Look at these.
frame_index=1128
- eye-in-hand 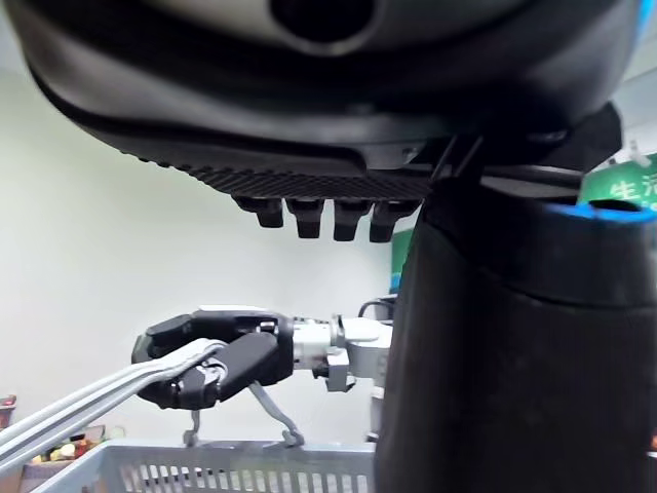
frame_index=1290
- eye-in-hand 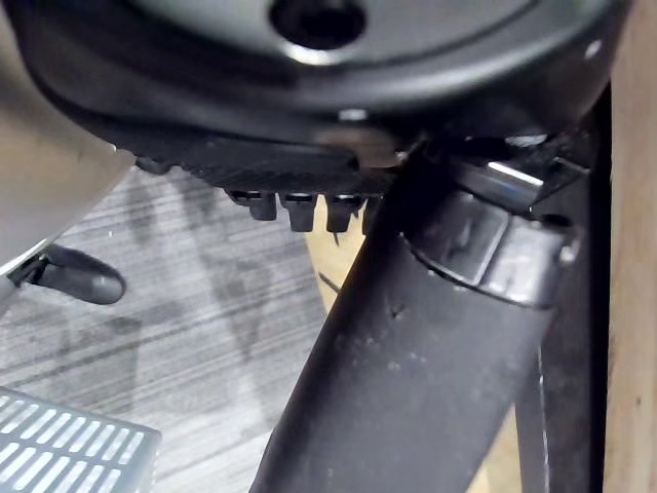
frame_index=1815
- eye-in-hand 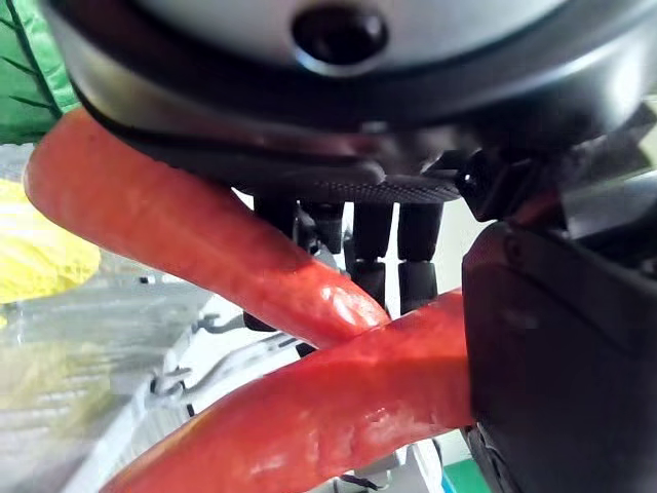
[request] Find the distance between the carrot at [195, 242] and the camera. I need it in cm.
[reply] 8.5 centimetres.
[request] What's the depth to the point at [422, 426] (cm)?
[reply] 7.6 centimetres.
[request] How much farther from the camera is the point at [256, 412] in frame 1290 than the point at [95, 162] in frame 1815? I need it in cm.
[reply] 62.7 centimetres.
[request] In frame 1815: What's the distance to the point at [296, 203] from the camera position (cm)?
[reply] 11.1 centimetres.
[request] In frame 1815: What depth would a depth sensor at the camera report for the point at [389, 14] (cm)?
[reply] 4.0 centimetres.
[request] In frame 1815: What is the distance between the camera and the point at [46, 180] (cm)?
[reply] 8.0 centimetres.
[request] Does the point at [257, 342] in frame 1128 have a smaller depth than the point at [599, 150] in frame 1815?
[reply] Nope.
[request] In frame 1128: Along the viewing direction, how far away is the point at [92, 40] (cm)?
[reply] 4.5 centimetres.
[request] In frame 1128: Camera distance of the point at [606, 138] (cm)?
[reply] 5.9 centimetres.
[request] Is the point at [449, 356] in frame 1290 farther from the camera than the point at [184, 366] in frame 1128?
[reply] Nope.
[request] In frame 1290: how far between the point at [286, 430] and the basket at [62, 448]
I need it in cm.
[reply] 31.4 centimetres.
